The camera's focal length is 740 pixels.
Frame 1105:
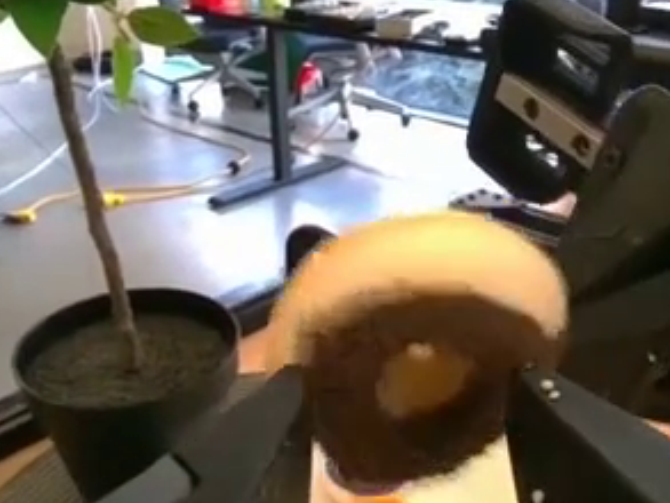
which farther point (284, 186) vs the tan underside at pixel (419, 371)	Point (284, 186)
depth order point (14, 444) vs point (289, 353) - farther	Point (14, 444)
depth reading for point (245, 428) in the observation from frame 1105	8 cm
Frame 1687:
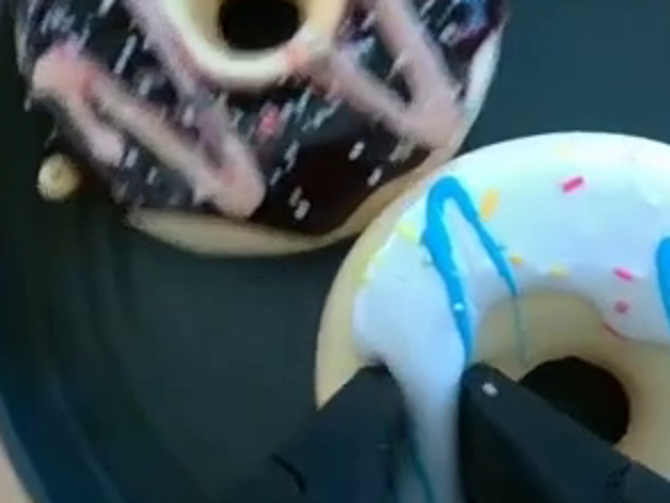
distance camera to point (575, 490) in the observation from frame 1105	8 cm
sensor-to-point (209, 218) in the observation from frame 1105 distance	357 cm
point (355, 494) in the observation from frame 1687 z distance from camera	7 cm
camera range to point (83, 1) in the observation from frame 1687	12 cm
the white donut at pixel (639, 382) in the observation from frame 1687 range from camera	11 cm
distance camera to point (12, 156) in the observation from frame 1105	434 cm
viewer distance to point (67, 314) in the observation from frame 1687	13 cm
